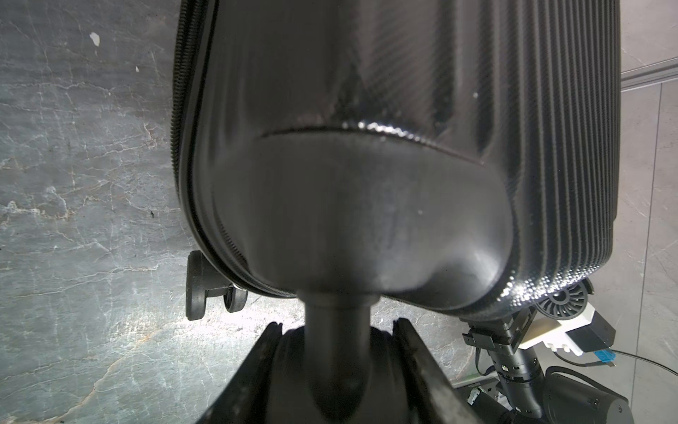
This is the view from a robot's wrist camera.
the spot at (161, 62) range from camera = 0.24 meters.
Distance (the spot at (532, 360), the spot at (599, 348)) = 0.07 meters.
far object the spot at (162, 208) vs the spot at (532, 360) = The spot at (532, 360).
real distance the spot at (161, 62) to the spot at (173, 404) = 0.33 meters.
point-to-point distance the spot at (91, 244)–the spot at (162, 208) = 0.06 meters.
